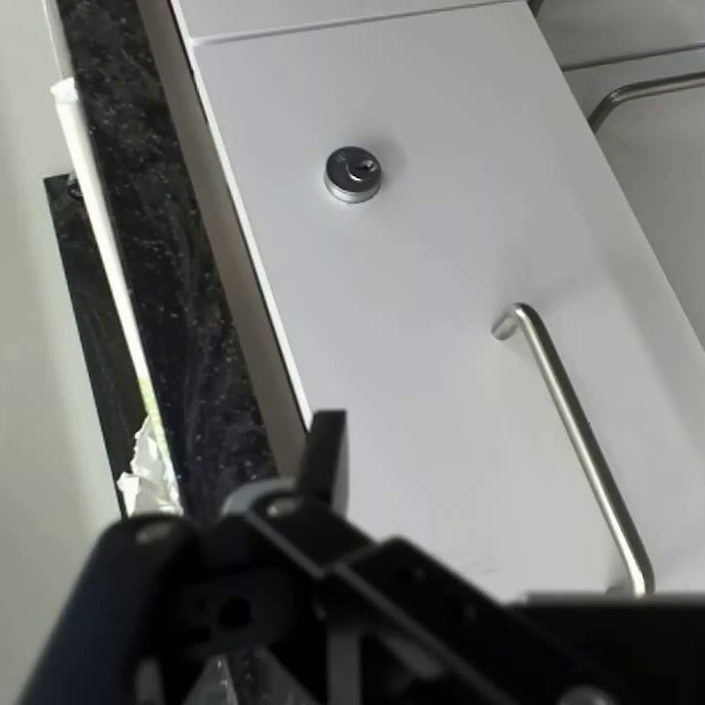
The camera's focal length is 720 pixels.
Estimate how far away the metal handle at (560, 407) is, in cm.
23.1
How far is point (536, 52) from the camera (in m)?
0.328
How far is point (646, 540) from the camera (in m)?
0.250
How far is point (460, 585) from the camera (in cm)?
9.0
